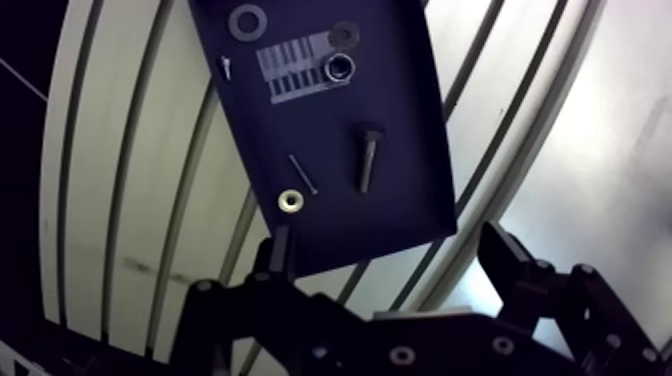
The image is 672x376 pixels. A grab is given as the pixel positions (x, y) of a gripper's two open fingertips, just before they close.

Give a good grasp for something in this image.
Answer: [[341, 156], [389, 159]]

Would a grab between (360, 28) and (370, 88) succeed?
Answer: No

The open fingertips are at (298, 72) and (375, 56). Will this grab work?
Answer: Yes

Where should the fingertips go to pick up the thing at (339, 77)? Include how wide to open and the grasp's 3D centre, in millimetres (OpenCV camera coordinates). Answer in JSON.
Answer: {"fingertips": [[310, 82], [364, 48]], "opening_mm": 40, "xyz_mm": [10, -78, 227]}

